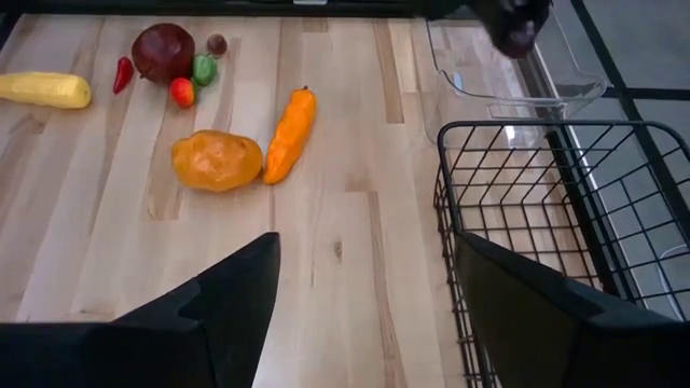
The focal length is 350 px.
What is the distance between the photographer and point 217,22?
1.701ft

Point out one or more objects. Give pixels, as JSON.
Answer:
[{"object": "clear plastic bin", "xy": [519, 82]}]

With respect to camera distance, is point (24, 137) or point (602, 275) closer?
point (602, 275)

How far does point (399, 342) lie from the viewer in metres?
0.332

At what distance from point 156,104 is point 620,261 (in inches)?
22.17

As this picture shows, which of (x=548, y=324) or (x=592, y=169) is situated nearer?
(x=548, y=324)

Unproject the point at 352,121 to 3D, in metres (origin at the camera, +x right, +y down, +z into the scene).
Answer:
(0.012, -0.090, 0.448)

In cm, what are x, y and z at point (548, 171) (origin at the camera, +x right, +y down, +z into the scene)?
(25.4, -2.4, 42.8)

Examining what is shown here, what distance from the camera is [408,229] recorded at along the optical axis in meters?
0.385

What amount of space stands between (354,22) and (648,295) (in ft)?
1.624

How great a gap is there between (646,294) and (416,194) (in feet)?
0.793

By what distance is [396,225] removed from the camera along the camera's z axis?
0.386m

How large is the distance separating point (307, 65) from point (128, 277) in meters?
0.341

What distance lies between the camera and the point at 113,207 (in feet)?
1.239

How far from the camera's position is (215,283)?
0.234 feet

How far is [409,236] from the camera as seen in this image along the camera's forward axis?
381 millimetres

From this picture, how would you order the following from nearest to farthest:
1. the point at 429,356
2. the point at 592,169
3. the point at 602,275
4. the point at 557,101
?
the point at 429,356 → the point at 602,275 → the point at 592,169 → the point at 557,101

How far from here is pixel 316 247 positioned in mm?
370
